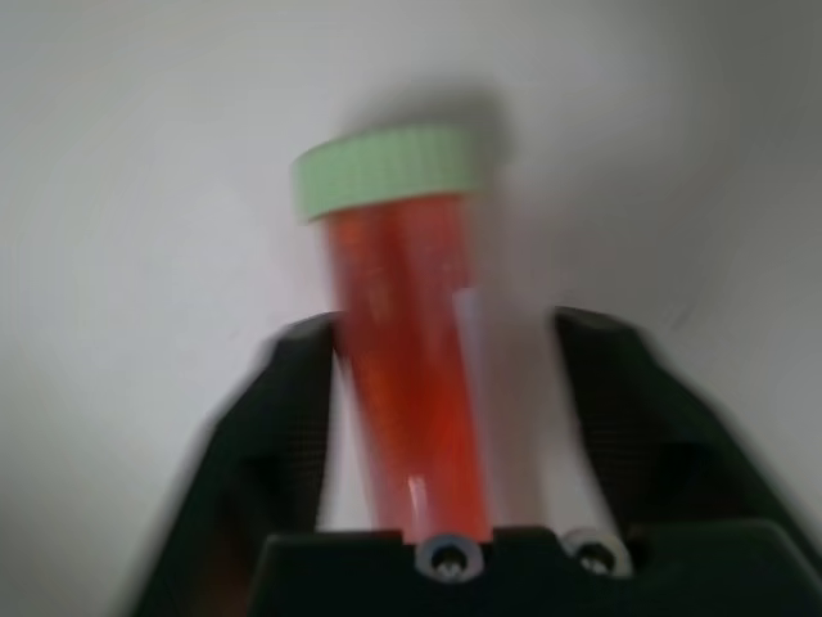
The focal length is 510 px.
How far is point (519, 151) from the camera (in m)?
0.12
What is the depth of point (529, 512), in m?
0.12
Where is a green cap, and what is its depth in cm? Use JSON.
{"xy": [403, 161], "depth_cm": 9.0}
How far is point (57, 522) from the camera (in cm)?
13.2
